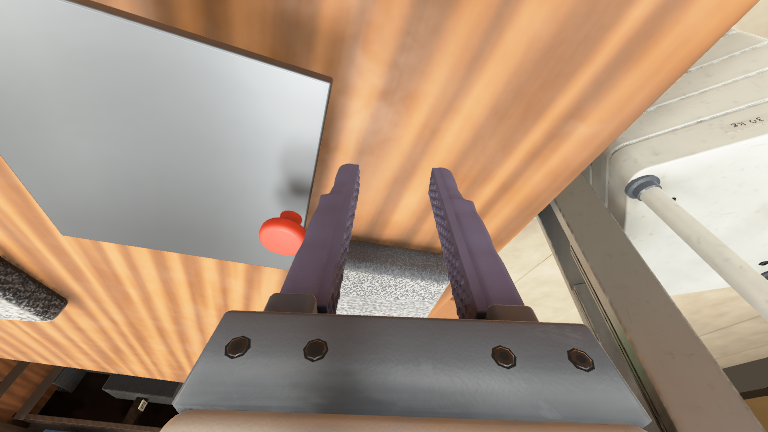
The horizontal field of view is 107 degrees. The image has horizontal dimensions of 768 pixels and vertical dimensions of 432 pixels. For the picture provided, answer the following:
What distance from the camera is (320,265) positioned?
90 millimetres

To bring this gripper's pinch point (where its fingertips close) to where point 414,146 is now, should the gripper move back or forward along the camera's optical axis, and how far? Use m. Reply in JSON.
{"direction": "forward", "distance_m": 0.121}

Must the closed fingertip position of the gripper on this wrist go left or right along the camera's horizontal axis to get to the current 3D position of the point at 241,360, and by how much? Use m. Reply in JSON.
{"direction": "left", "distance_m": 0.033}

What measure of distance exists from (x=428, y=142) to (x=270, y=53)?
0.518 ft

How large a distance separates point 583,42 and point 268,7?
238 millimetres

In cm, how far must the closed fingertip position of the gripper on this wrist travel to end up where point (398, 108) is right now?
12.1

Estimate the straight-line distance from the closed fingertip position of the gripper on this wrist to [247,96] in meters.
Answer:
0.106

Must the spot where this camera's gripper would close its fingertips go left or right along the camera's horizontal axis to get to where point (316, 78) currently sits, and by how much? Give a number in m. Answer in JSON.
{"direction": "left", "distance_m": 0.047}

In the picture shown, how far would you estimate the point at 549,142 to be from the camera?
27.6cm

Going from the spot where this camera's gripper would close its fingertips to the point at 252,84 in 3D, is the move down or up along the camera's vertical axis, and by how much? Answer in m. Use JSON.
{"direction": "up", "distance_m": 0.058}

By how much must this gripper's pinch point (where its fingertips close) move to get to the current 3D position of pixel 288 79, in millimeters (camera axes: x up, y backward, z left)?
(60, -3, 63)

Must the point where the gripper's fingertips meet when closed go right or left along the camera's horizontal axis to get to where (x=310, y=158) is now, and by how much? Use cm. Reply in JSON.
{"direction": "left", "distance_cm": 6.1}

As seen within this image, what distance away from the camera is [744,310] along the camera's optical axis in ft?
6.500

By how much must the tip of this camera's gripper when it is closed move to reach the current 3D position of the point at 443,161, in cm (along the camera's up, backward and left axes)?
(3.5, -13.2, -5.6)

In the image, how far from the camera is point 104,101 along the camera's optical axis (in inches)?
7.01

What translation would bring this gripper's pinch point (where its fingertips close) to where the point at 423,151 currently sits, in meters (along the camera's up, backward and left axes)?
(0.044, -0.124, -0.034)

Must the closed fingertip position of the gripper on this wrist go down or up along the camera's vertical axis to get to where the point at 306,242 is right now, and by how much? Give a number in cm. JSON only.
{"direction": "down", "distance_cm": 3.1}

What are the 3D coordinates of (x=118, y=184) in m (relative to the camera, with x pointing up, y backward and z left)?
(0.025, -0.227, 0.211)

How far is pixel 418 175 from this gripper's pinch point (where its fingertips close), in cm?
15.2

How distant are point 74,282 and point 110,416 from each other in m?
3.158
